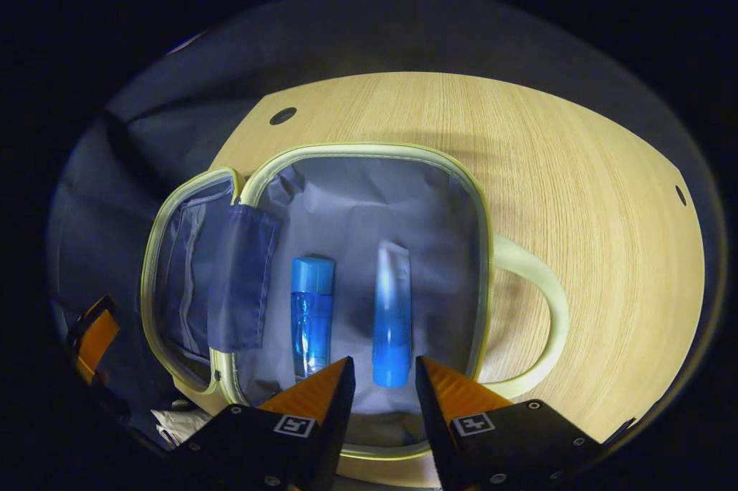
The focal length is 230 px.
From the camera's viewpoint, the closer of the light wooden desk at (564, 178) and the pale yellow-rimmed soft suitcase at (420, 154) is the pale yellow-rimmed soft suitcase.
Of the blue cap at (312, 276) and the blue squeeze tube at (391, 321), the one in front from the camera's view is the blue squeeze tube.
A gripper closing on the blue squeeze tube at (391, 321) needs an opening of about 30 mm.
A grasp on the blue cap at (312, 276) requires a jaw opening of about 38 mm.
The actual distance between the light wooden desk at (564, 178) and the blue cap at (312, 276) is close to 320 mm.
